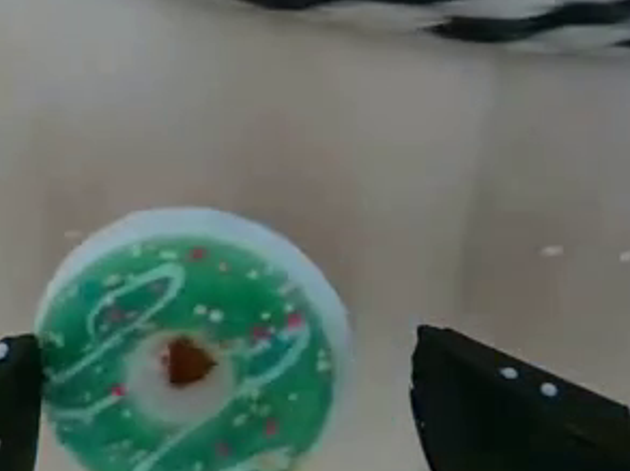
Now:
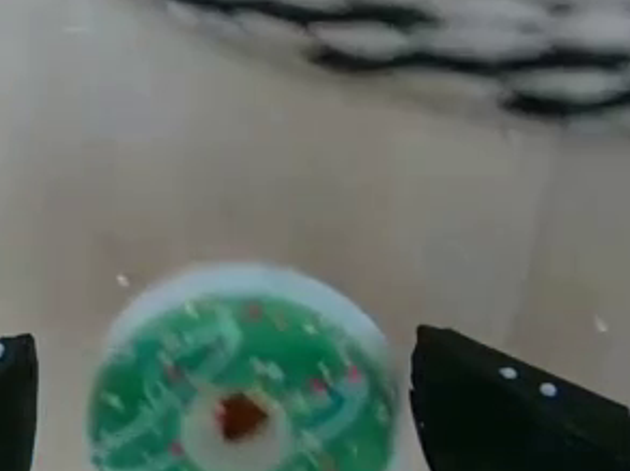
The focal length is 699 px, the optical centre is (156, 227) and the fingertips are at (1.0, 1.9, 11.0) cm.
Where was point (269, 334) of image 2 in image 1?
[213, 278]
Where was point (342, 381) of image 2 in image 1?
[285, 327]
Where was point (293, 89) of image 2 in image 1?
[224, 28]
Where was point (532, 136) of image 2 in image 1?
[469, 61]
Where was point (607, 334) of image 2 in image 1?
[556, 258]
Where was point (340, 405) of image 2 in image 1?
[282, 351]
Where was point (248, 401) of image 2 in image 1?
[191, 344]
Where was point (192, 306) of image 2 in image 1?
[136, 247]
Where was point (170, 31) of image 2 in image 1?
out of view
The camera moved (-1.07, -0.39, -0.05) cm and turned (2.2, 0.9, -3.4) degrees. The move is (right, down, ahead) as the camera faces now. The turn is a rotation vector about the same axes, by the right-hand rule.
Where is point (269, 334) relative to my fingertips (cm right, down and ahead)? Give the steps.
Same point in image 1: (213, 278)
Lens distortion: small
Without the rotation = (213, 278) rotated by (-2.2, -0.9, 3.4) degrees = (198, 308)
Parallax in x = 198 − 269 = -71 px
Pixels from centre = 198 − 156 = 42 px
Depth = (focal length × move right − pixels from centre × move ahead) / parallax = (699 × (-1.07) − 42 × (-0.05)) / (-71) = (-747.93 − (-2.1)) / (-71) = -745.83 / (-71) = 10.5 cm
Right of the camera = (x − centre x) × depth / focal length = (269 − 156) × 10.5 / 699 = 1.7 cm
Down from the camera = (y − centre y) × depth / focal length = (334 − 227) × 10.5 / 699 = 1.6 cm
From the fingertips = (right, down, depth) − fingertips = (1.7, 1.6, 10.5) − (1.0, 1.9, 11.0) = (0.7, -0.3, -0.5) cm
Between the fingers? yes
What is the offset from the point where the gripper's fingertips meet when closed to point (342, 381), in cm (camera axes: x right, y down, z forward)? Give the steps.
Same point in image 1: (285, 327)
Lens distortion: small
Without the rotation = (285, 327) rotated by (-2.2, -0.9, 3.4) degrees = (268, 361)
Parallax in x = 268 − 342 = -74 px
Pixels from centre = 268 − 156 = 112 px
Depth = (focal length × move right − pixels from centre × move ahead) / parallax = (699 × (-1.07) − 112 × (-0.05)) / (-74) = (-747.93 − (-5.6)) / (-74) = -742.33 / (-74) = 10.0 cm
Right of the camera = (x − centre x) × depth / focal length = (342 − 156) × 10.0 / 699 = 2.7 cm
Down from the camera = (y − centre y) × depth / focal length = (381 − 227) × 10.0 / 699 = 2.2 cm
From the fingertips = (right, down, depth) − fingertips = (2.7, 2.2, 10.0) − (1.0, 1.9, 11.0) = (1.7, 0.3, -1.0) cm
Between the fingers? yes
